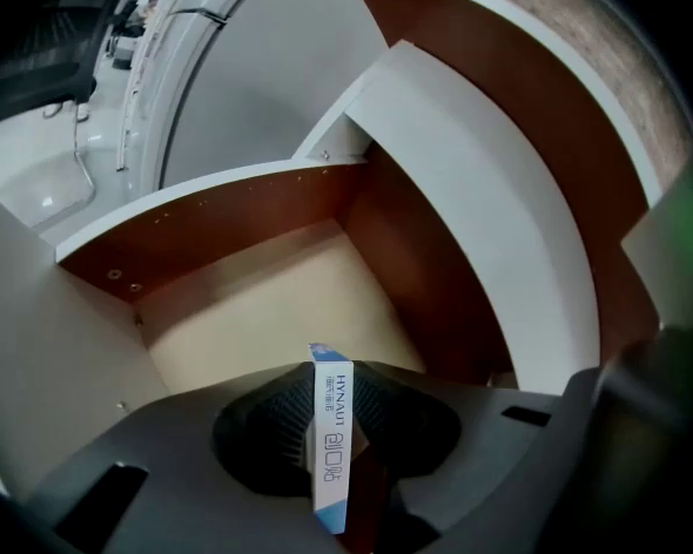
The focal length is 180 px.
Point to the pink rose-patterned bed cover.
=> I can't find the pink rose-patterned bed cover in this picture.
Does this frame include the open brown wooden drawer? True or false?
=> True
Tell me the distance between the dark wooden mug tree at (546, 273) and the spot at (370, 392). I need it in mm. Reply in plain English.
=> There isn't a dark wooden mug tree in this view.
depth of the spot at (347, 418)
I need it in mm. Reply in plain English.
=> Depth: 93 mm.
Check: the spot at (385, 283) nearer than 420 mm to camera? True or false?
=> True
